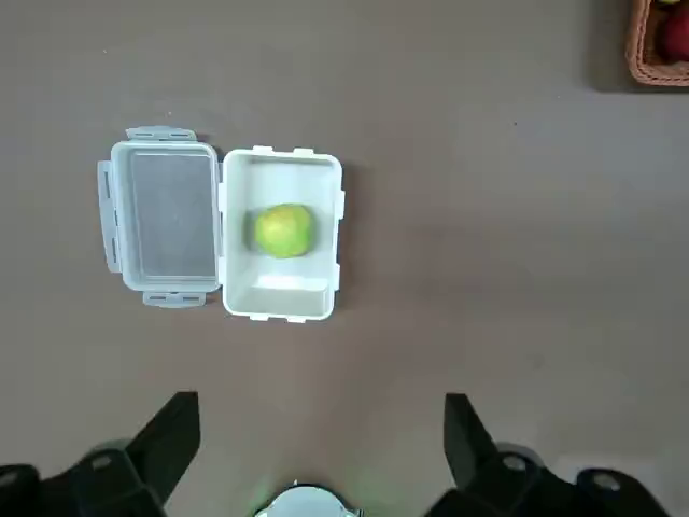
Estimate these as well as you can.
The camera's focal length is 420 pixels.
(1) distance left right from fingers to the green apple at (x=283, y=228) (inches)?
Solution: Roughly 3.1 inches to the left for the green apple at (x=283, y=228).
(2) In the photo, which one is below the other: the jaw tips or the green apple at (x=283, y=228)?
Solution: The jaw tips appear below the green apple at (x=283, y=228) in the photo.
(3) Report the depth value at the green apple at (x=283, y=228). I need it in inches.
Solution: About 21.3 inches from the camera.
